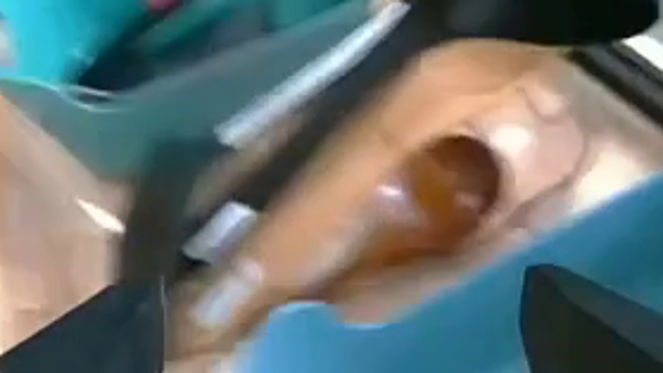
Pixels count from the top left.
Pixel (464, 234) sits 0.415 metres from the camera.
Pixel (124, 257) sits 0.400 metres from the camera.
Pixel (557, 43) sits 0.321 metres from the camera.
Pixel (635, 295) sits 0.365 metres from the camera.
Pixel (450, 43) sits 0.357 metres from the camera.
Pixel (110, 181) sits 0.495 metres from the camera.
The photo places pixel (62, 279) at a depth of 0.458 metres.
